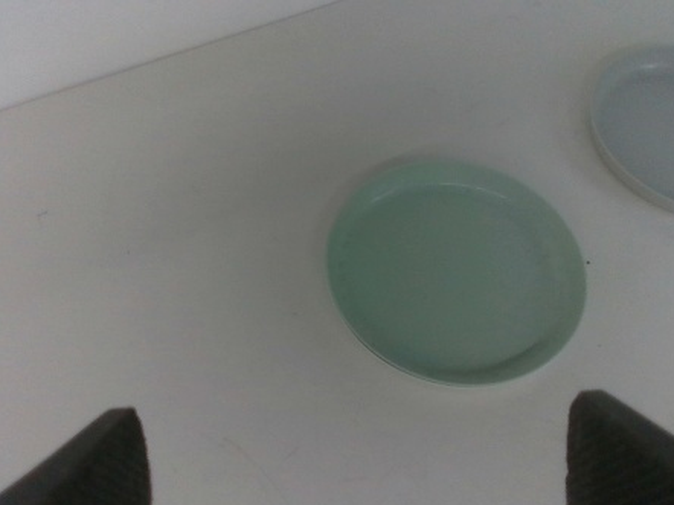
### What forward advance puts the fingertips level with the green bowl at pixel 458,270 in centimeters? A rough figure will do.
39

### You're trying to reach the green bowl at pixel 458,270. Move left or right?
right

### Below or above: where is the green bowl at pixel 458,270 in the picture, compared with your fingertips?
above

